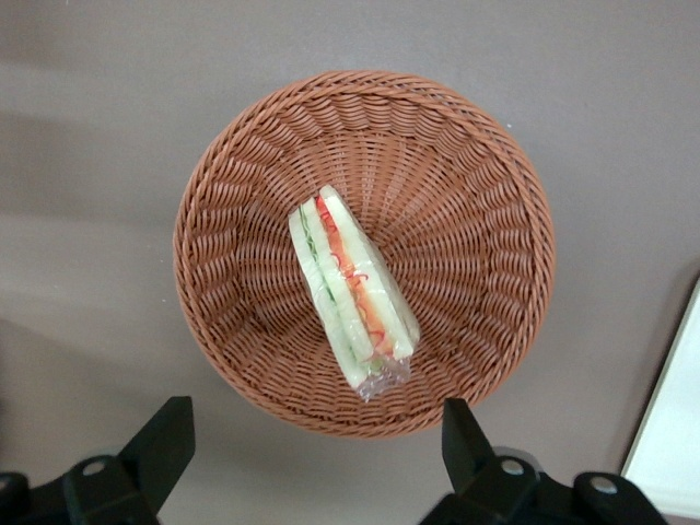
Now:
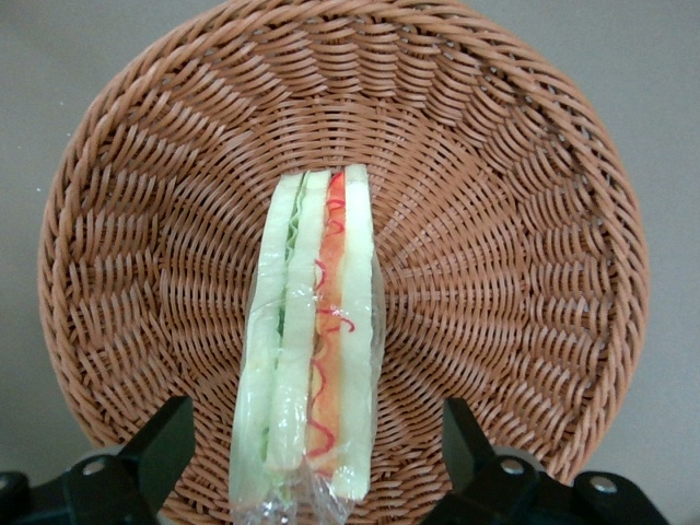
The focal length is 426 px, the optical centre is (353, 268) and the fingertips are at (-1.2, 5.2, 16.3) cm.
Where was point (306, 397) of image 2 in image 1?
[360, 322]
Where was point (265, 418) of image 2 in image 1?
[347, 342]
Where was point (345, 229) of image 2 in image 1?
[336, 227]
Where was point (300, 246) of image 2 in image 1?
[319, 250]
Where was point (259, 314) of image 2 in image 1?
[318, 296]
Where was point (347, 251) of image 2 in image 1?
[343, 238]
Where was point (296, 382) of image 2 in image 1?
[351, 317]
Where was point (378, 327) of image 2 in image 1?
[382, 269]
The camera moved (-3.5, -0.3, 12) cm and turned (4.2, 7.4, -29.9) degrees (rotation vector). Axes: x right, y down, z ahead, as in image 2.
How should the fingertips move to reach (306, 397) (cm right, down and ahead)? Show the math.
Match in image 1: (360, 322)
Lens distortion: small
With the camera's turn undone = (360, 322) rotated by (-4.2, -7.4, 29.9) degrees = (270, 335)
Shift in y = 335 - 397 = -62 px
Pixels from centre = 335 - 268 = 67 px
Depth = (focal length · move down - pixels from centre · move ahead) / shift = (426 · (-0.3) - 67 · 12) / (-62) = (-127.8 - 804) / (-62) = -931.8 / (-62) = 15.0 cm
Right of the camera = (x - centre x) · depth / focal length = (306 - 353) · 15.0 / 426 = -1.7 cm
Down from the camera = (y - centre y) · depth / focal length = (397 - 268) · 15.0 / 426 = 4.5 cm
From the fingertips = (right, down, depth) - fingertips = (-1.7, 4.5, 15.0) - (-1.2, 5.2, 16.3) = (-0.5, -0.7, -1.3) cm
Between the fingers? yes
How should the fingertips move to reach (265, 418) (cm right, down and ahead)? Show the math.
Match in image 1: (347, 342)
Lens distortion: small
With the camera's turn undone = (347, 342) rotated by (-4.2, -7.4, 29.9) degrees = (248, 347)
Shift in y = 347 - 418 = -71 px
Pixels from centre = 347 - 268 = 79 px
Depth = (focal length · move down - pixels from centre · move ahead) / shift = (426 · (-0.3) - 79 · 12) / (-71) = (-127.8 - 948) / (-71) = -1075.8 / (-71) = 15.2 cm
Right of the camera = (x - centre x) · depth / focal length = (265 - 353) · 15.2 / 426 = -3.1 cm
Down from the camera = (y - centre y) · depth / focal length = (418 - 268) · 15.2 / 426 = 5.4 cm
From the fingertips = (right, down, depth) - fingertips = (-3.1, 5.4, 15.2) - (-1.2, 5.2, 16.3) = (-1.9, 0.2, -1.1) cm
Between the fingers? yes
